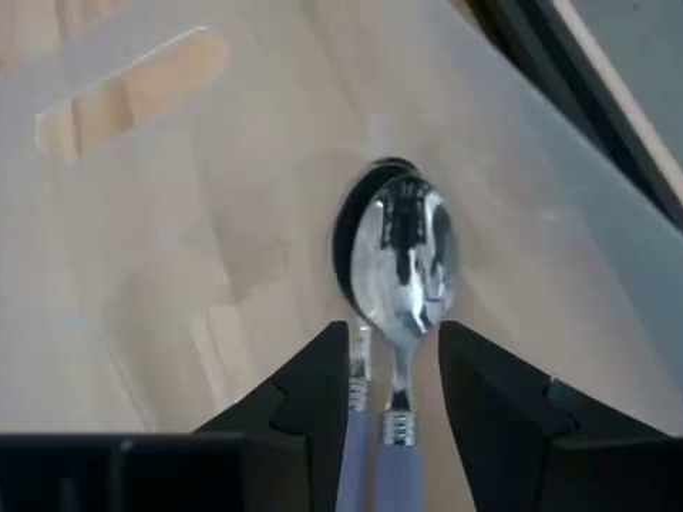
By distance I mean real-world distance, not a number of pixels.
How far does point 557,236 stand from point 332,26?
0.135 m

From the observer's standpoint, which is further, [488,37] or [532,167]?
[488,37]

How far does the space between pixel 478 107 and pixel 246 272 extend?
4.50 inches

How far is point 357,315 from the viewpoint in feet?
0.530

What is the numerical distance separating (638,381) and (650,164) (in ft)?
0.261

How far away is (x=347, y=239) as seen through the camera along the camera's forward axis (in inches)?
5.96

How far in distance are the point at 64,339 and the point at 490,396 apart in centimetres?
15.9

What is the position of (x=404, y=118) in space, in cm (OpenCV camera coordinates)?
(2.6, -5.7, 18.8)

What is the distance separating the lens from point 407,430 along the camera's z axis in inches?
5.41

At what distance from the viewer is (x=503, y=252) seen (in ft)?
0.541

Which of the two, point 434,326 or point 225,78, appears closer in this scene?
point 434,326

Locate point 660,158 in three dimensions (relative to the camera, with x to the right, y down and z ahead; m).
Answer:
(0.119, -0.036, 0.165)

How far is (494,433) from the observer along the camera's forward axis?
0.247 feet

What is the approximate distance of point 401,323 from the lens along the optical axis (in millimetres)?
143

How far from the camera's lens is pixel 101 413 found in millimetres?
161

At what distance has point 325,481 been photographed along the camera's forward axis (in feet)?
0.231

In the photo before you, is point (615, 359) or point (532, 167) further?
point (532, 167)

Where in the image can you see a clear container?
[588, 256]
